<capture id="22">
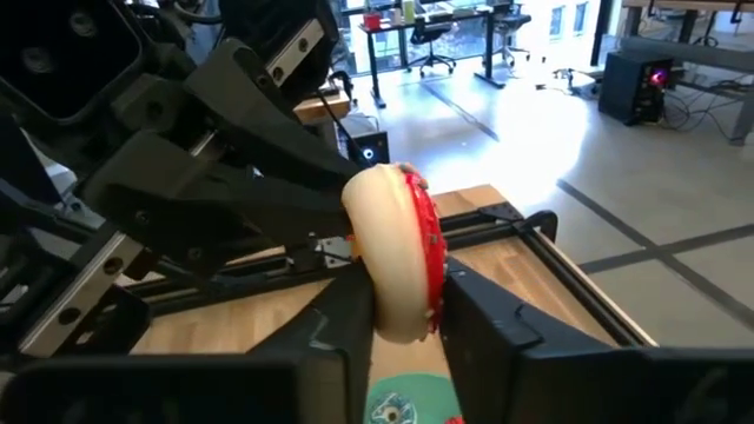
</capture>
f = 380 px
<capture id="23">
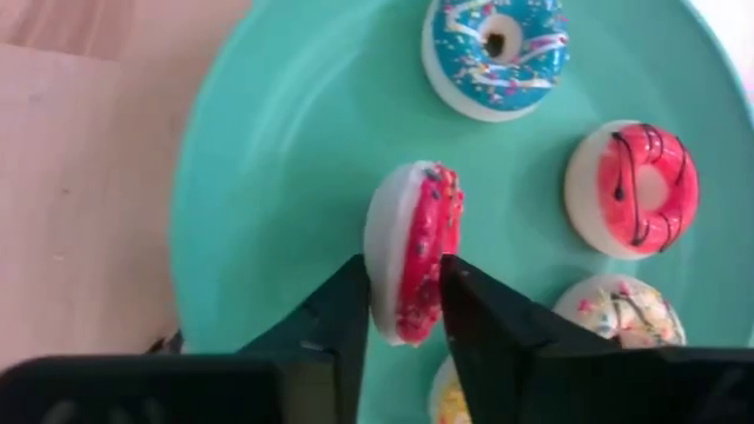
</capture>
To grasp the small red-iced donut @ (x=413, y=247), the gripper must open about 20 mm.
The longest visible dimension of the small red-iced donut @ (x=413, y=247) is 48 mm.
